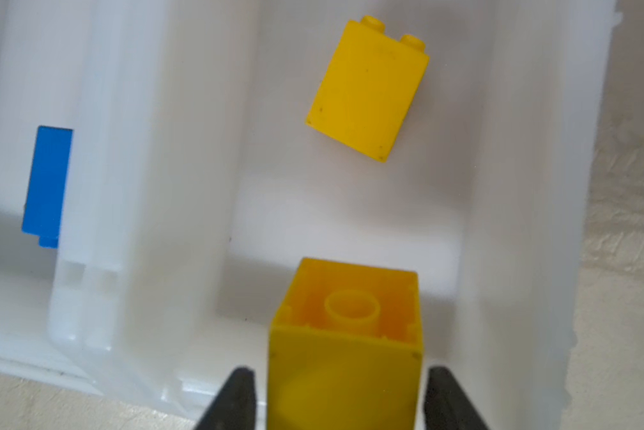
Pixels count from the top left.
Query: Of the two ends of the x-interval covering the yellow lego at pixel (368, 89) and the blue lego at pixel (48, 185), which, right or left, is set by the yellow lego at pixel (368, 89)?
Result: right
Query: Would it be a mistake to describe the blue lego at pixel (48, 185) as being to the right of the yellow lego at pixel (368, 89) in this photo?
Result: yes
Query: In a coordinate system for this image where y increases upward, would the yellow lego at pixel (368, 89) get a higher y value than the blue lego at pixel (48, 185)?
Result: yes
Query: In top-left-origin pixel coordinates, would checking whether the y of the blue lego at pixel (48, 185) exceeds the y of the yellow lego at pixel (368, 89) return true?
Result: yes
